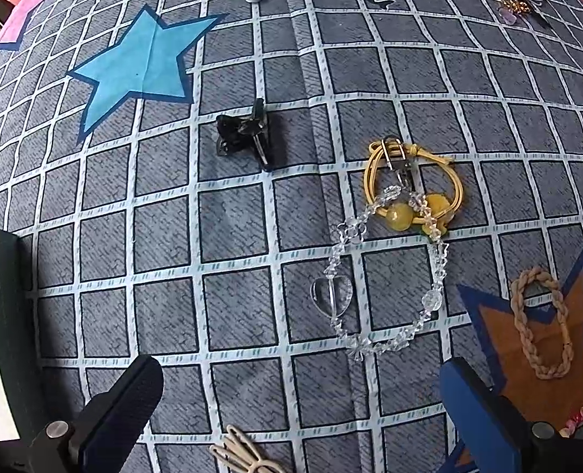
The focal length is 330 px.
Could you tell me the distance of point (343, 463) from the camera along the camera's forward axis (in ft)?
0.445

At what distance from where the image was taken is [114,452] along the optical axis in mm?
65

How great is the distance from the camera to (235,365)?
0.491 ft

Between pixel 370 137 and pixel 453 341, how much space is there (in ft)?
0.383

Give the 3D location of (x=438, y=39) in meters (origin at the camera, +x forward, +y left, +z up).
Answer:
(0.192, -0.103, 0.143)

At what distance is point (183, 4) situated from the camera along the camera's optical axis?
8.51 inches

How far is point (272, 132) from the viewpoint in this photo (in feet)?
0.584

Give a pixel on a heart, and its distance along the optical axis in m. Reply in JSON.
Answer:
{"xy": [322, 297], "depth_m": 0.155}

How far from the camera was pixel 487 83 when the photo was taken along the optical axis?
0.183m

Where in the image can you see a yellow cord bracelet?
(415, 185)

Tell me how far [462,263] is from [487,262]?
1.7cm

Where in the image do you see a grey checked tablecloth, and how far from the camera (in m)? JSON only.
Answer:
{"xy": [231, 239], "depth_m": 0.166}

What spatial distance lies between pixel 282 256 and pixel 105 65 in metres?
0.206

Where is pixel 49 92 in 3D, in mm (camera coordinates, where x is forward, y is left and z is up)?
(206, 202, 125)

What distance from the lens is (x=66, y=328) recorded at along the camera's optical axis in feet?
0.525

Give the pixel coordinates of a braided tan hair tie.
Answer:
(542, 322)

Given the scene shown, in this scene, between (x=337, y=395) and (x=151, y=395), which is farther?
(x=337, y=395)

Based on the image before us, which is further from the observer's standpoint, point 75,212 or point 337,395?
point 75,212

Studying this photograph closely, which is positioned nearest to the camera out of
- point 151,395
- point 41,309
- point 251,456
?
point 151,395

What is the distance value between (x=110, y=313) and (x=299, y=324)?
0.103 metres

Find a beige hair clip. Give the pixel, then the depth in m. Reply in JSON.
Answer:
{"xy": [261, 472], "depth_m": 0.135}

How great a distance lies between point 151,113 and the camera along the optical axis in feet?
0.618
